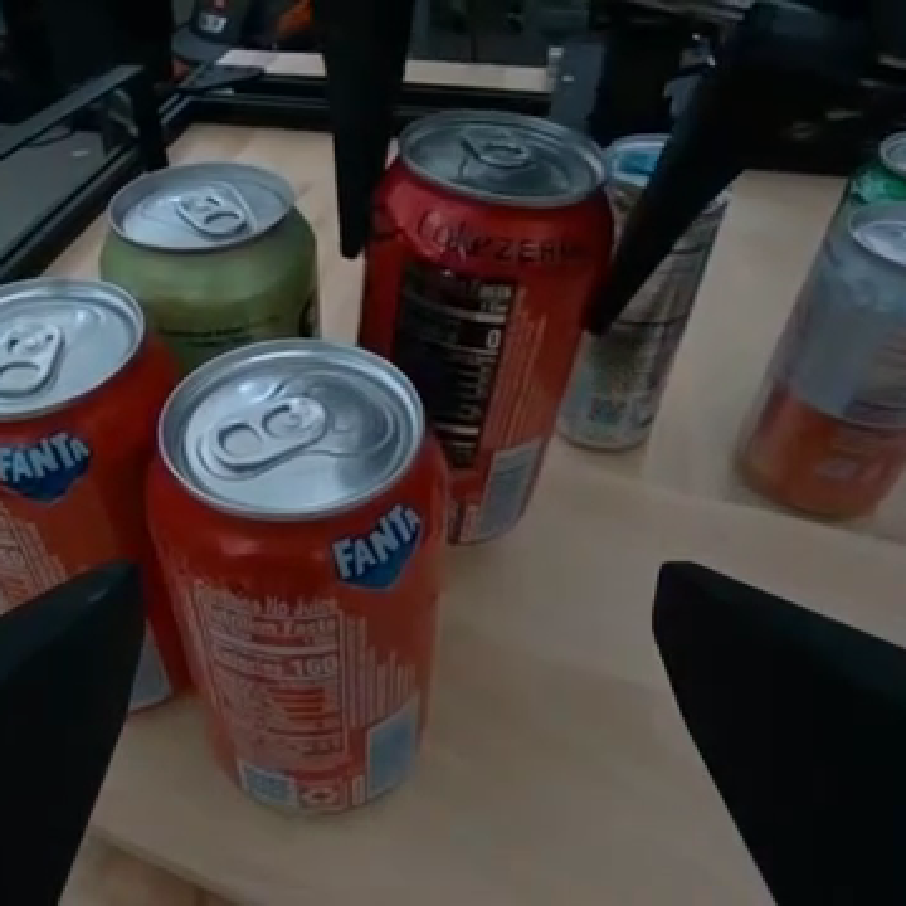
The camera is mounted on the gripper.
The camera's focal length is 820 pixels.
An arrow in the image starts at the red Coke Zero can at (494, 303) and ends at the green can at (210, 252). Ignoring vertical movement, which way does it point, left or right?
left
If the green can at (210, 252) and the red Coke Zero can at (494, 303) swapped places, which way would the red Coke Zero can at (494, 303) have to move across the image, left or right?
left
